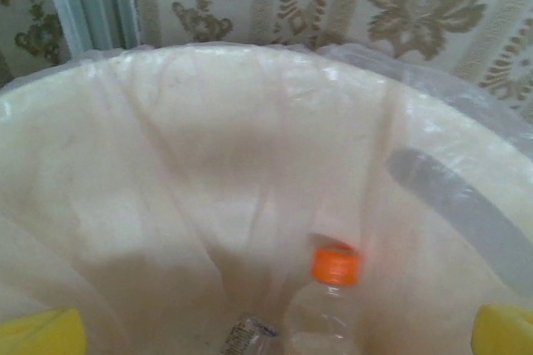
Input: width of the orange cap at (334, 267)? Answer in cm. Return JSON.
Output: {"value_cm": 2.8}
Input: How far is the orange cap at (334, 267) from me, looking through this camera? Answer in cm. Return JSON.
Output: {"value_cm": 24.0}
